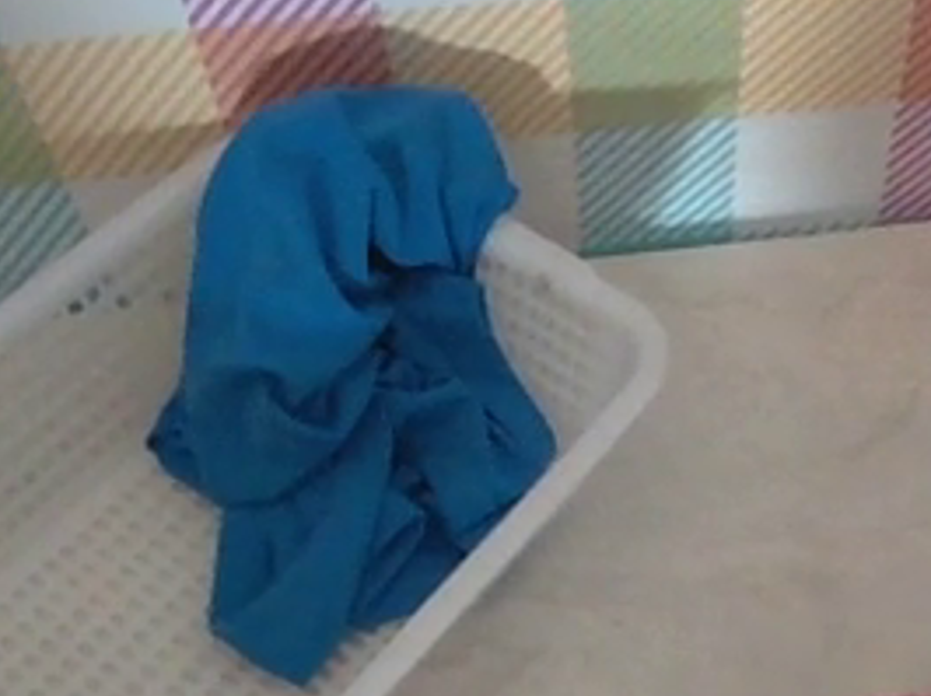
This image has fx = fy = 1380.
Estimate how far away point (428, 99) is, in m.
0.647
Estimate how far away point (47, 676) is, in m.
0.617
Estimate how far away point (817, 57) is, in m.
0.707
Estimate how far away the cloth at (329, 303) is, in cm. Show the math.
Real size: about 24.3 cm
Opposite edges: (298, 99), (379, 624)
Size in pixels = sqrt((379 - 298)^2 + (624 - 99)^2) = 531 px
Distance from the camera = focal length * real size / size in pixels = 1380 * 24.3 / 531 = 63.2 cm
